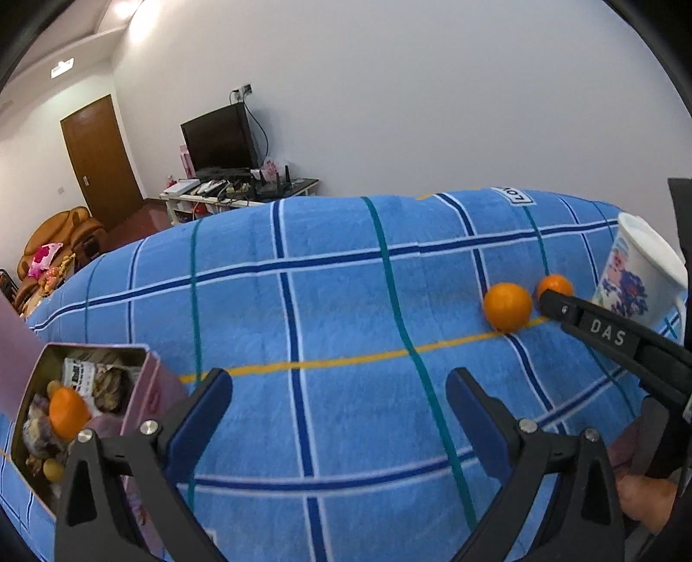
Operator: From where the camera stands, is pixel (237, 227) or pixel (224, 420) closer?
Robot: Pixel (224, 420)
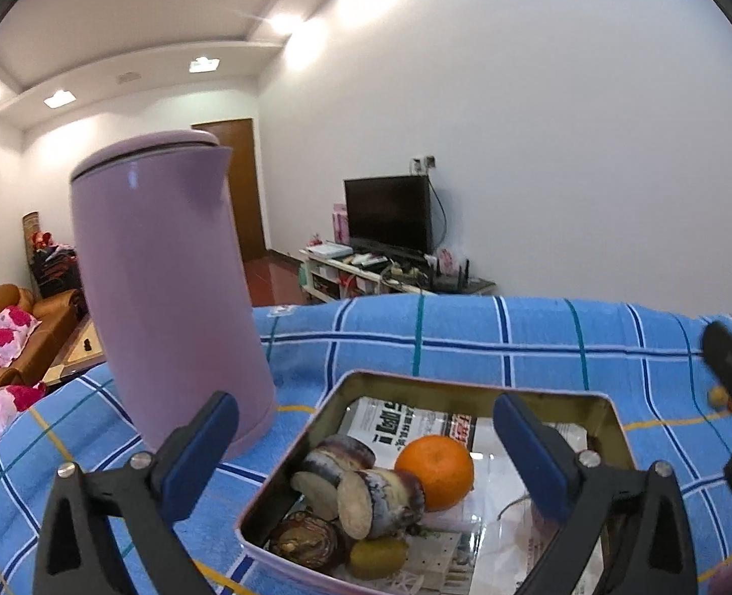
Operator: From where the camera stands, is pixel (351, 212) or pixel (575, 259) closer?
Robot: Pixel (575, 259)
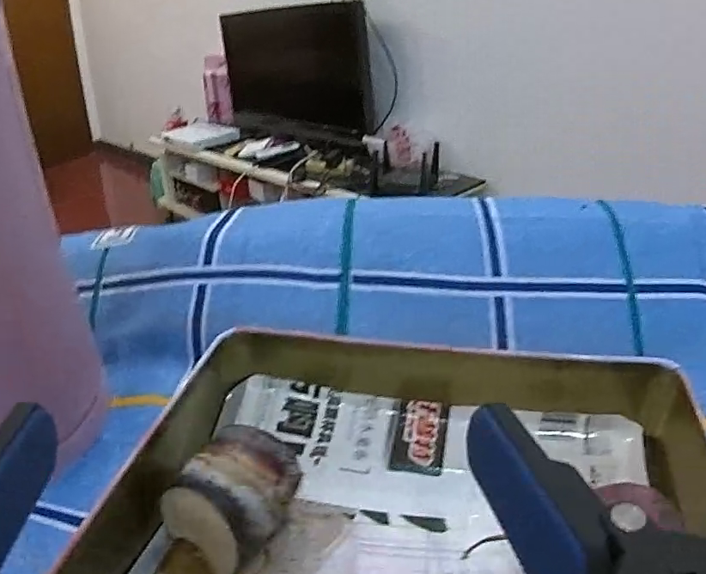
Operator: From where the camera stands, is pixel (479, 267) or pixel (532, 93) closer?
Robot: Pixel (479, 267)
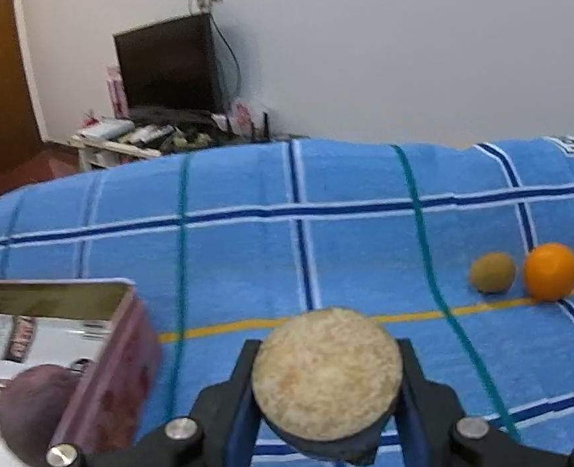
Operator: From where the camera stands, is pixel (431, 242) or pixel (242, 6) closer?
Robot: Pixel (431, 242)
